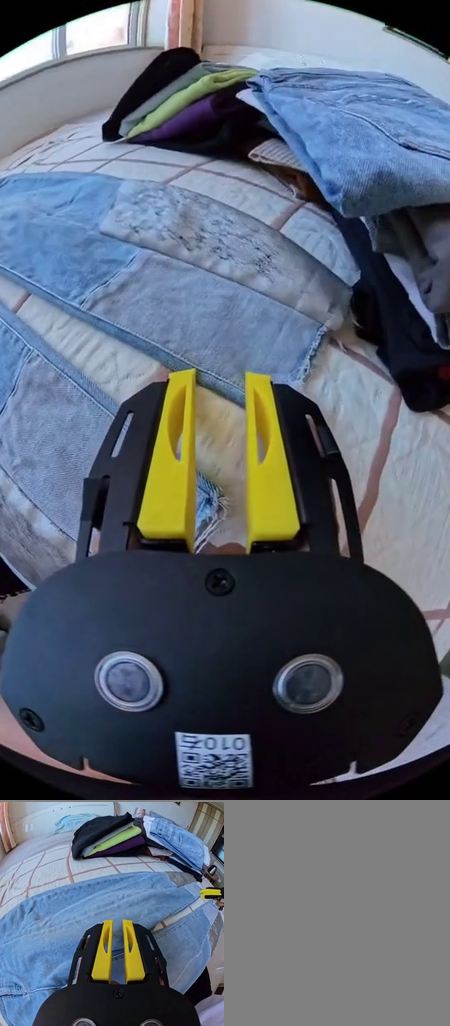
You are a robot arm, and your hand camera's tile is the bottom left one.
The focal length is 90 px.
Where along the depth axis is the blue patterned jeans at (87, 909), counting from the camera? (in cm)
25.1cm
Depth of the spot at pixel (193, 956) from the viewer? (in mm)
202mm
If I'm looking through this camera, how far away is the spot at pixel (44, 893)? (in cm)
26.5cm
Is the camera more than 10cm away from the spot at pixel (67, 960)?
yes
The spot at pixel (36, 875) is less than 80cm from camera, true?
yes
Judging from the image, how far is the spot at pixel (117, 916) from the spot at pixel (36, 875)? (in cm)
44.0cm
